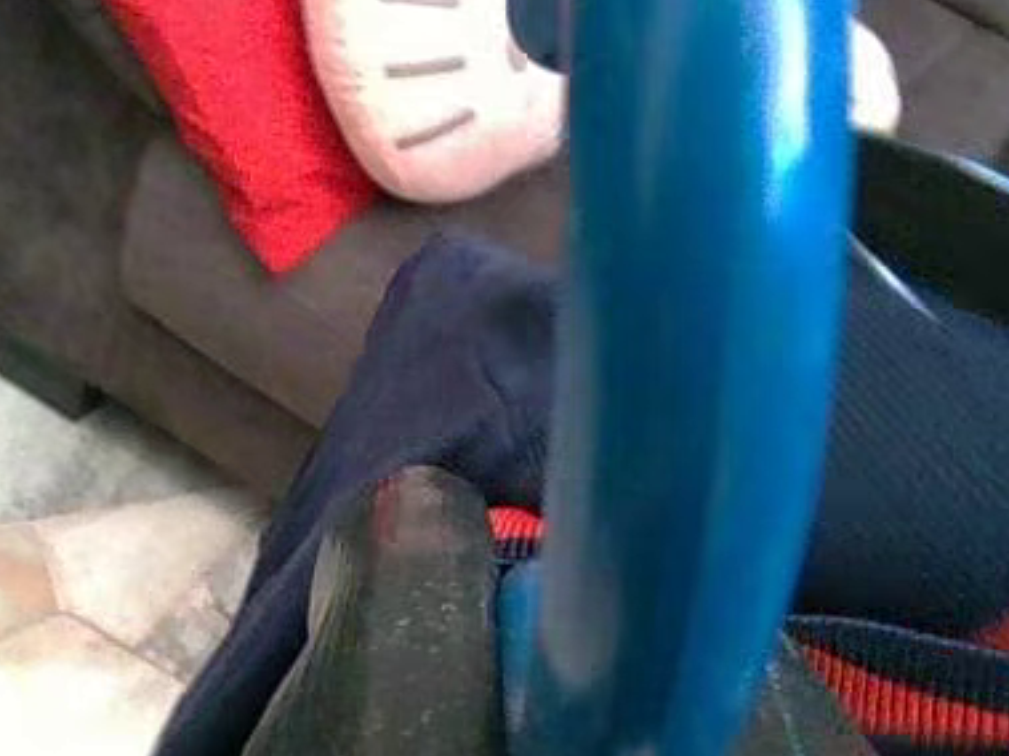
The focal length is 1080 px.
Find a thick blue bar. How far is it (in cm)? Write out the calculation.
Pixel: (682, 304)
Edge pixels: (563, 317), (839, 337)
Span in pixels = sqrt((839 - 563)^2 + (337 - 317)^2) = 277 px
Real span: about 1.2 cm
Depth = focal length * real span / span in pixels = 1080 * 1.2 / 277 = 4.7 cm
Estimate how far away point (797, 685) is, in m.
0.066
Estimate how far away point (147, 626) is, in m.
0.963
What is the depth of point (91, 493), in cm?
104.1
